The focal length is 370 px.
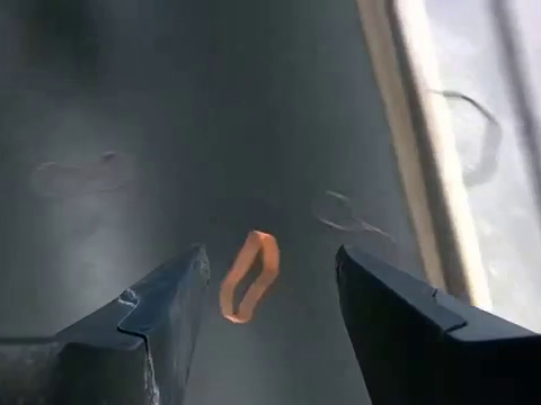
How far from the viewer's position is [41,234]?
28.4 cm

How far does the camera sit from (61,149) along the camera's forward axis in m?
0.29

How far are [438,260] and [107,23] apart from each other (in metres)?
0.38

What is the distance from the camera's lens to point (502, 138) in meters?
1.45

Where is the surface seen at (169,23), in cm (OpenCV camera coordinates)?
(-9.2, -16.4, 32.7)

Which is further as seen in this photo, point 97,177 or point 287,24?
point 287,24

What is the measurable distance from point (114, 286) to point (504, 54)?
1.72m

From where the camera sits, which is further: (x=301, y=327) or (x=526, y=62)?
(x=526, y=62)

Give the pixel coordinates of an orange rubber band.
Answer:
[249, 276]

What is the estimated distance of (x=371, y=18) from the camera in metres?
0.38

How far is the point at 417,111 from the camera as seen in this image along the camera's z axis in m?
0.36

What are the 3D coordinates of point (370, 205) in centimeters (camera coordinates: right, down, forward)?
(9.4, 0.3, 35.6)

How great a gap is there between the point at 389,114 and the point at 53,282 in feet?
1.12

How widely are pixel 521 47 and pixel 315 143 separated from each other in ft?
5.28

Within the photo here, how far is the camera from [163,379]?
0.216ft

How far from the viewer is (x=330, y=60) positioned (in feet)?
1.19

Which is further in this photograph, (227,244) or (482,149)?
(482,149)

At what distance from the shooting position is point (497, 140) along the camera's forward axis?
1.44m
